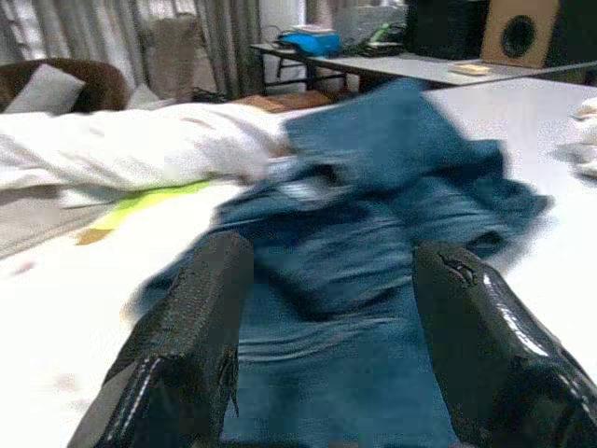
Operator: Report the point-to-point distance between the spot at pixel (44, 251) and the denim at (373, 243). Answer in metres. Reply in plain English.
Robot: ~0.255 m
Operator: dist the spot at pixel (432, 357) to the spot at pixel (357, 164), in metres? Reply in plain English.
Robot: Close to 0.139 m.
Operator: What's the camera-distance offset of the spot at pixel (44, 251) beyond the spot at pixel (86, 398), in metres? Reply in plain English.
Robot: by 0.116 m
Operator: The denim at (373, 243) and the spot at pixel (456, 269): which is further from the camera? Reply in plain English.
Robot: The denim at (373, 243) is the farther one.
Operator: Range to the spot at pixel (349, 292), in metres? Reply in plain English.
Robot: Around 0.195 m.
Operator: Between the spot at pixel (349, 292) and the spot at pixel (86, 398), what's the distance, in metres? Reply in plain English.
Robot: I'd say 0.136 m.
